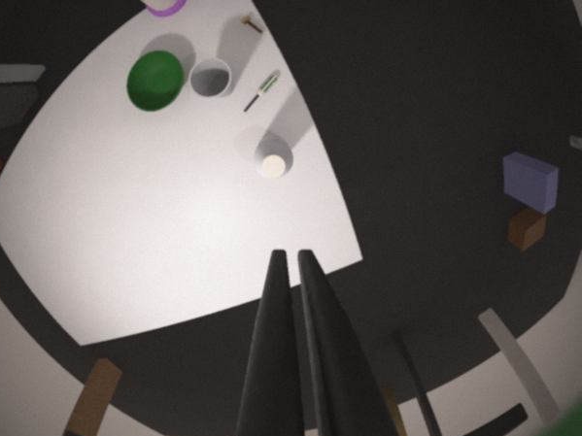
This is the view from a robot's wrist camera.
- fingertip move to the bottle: left by 0.7 centimetres, up by 0.4 centimetres and forward by 22.0 centimetres
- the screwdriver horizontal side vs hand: left
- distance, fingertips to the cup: 42.9 centimetres
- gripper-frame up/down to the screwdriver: up by 11.9 centimetres
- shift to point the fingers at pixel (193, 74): left by 13.4 centimetres and up by 14.2 centimetres
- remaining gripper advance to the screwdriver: 38.9 centimetres
